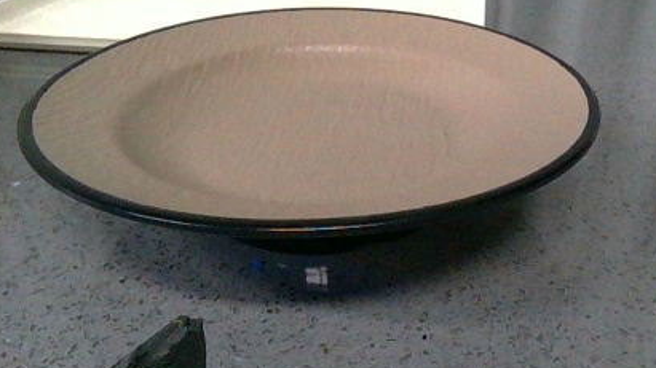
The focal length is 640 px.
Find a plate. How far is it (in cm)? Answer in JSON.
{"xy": [310, 109], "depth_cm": 31.0}
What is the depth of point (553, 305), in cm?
22.2
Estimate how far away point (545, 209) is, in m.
0.28
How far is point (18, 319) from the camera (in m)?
0.21
